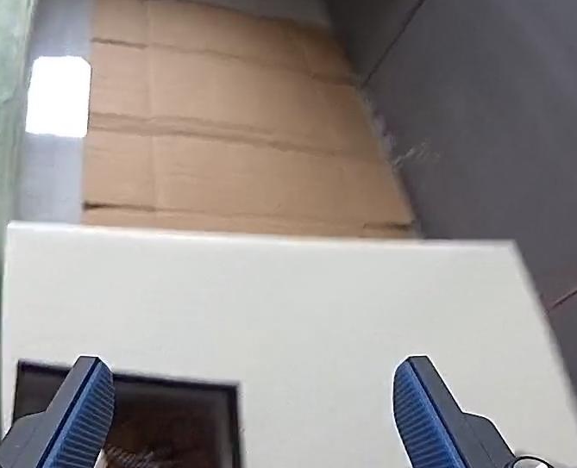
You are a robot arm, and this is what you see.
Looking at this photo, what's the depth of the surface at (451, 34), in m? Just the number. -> 1.041
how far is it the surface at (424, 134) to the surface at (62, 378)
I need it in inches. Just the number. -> 40.3
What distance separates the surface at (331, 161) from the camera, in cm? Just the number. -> 113.8
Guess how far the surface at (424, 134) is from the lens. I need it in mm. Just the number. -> 1118
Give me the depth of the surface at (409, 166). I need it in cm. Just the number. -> 116.8
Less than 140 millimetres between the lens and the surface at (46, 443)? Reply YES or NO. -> YES
